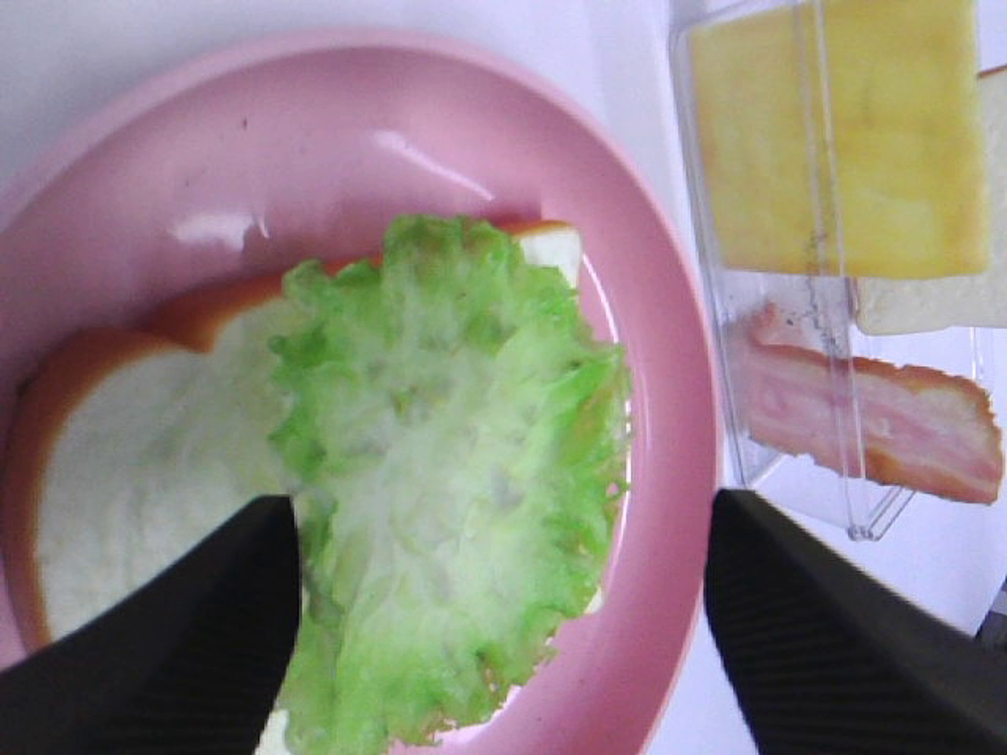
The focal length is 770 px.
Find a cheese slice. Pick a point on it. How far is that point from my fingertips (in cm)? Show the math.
Where the fingertips would meet: pixel (500, 547), depth ≈ 12.1 cm
Cheese slice: pixel (861, 156), depth ≈ 22.1 cm
Ahead = object depth - fingertip depth = 22.1 - 12.1 = 10.0 cm
Right of the fingertips ≈ 10.2 cm
Down from the fingertips ≈ -8.5 cm
Total distance = √(ahead² + right² + down²) = √(10.0² + 10.2² + (-8.5)²) = 16.6 cm
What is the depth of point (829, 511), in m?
0.28
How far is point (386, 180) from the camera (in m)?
0.18
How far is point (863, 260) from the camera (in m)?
0.23
